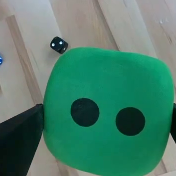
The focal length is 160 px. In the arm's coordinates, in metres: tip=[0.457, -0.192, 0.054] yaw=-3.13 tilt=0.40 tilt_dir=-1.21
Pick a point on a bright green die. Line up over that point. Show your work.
Bright green die: pixel (107, 111)
Going straight down, the gripper lands at: (109, 113)
Gap right in the picture ≈ -0.001 m
Gap up in the picture ≈ 0.004 m
Picture right, in the arm's axes = (cos(yaw), sin(yaw)) = (cos(-3.13), sin(-3.13)) = (-1.000, -0.012)
Picture up, in the arm's axes = (-sin(yaw), cos(yaw)) = (0.012, -1.000)
Move = gap right × picture right + gap up × picture up = -0.001 × (-1.000, -0.012) + 0.004 × (0.012, -1.000) = (0.001, -0.004) m
New position = tip + move = (0.457, -0.192) + (0.001, -0.004) = (0.458, -0.196) m
Length of the move = √(0.001² + (-0.004)²) = 0.004 m
Lined up before the move (within 0.02 m)? 0.004 < 0.02, so yes
